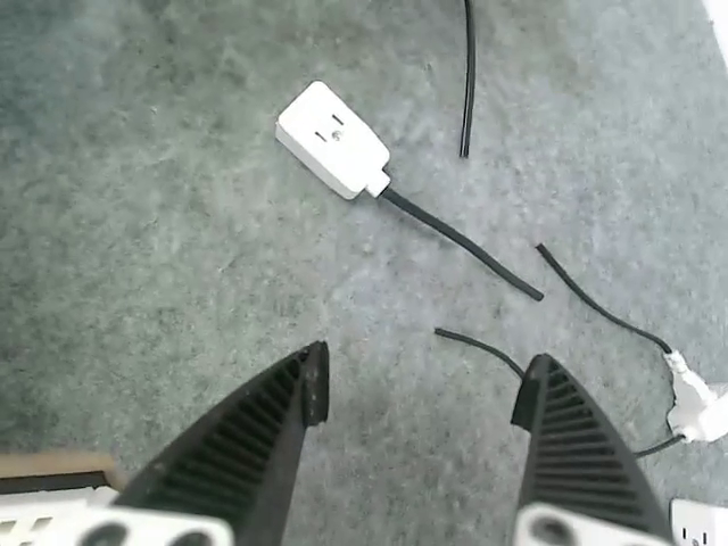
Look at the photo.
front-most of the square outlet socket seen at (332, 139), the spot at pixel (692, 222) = the square outlet socket seen at (332, 139)
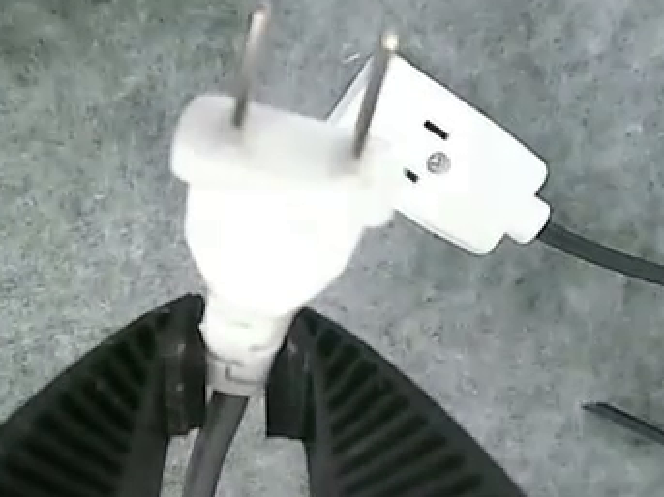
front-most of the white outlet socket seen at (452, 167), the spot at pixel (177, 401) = the spot at pixel (177, 401)
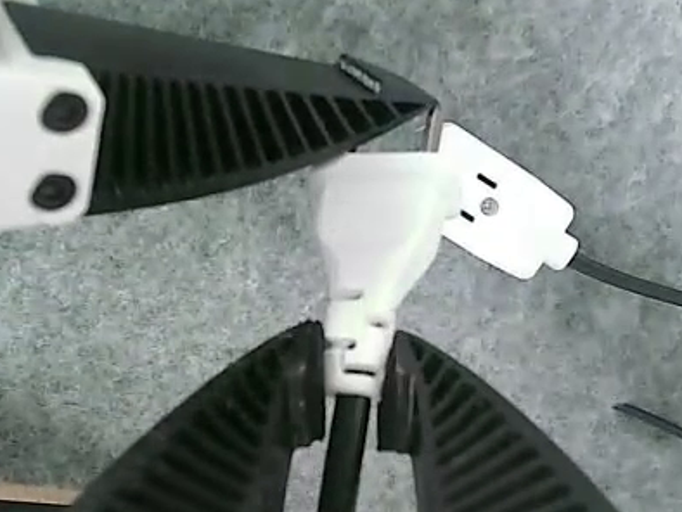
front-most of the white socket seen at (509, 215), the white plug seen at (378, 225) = the white plug
